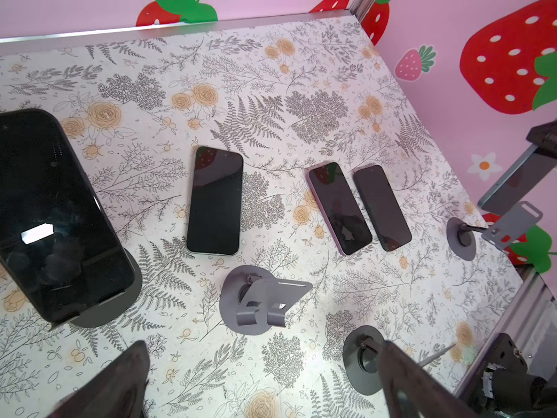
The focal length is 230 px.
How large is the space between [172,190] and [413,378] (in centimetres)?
30.8

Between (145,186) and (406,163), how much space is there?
1.566 feet

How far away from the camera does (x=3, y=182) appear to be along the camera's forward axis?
147mm

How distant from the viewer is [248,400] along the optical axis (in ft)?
0.877

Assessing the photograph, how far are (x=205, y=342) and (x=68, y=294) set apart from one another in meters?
0.149

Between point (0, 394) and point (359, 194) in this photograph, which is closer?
point (0, 394)

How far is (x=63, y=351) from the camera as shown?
21.9 cm

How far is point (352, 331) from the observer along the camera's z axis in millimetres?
341

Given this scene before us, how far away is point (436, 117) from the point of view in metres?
0.586

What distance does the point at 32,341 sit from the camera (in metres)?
0.213

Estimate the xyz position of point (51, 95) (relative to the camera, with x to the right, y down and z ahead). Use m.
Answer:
(-0.288, -0.135, 0.285)

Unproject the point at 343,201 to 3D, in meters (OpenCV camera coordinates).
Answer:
(0.106, -0.010, 0.393)

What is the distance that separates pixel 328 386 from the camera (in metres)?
0.306

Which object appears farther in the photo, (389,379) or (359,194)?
(359,194)

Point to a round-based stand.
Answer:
[123,296]

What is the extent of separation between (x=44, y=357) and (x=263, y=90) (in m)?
0.435

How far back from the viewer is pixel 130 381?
78 mm

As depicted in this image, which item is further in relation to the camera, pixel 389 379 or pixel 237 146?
pixel 237 146
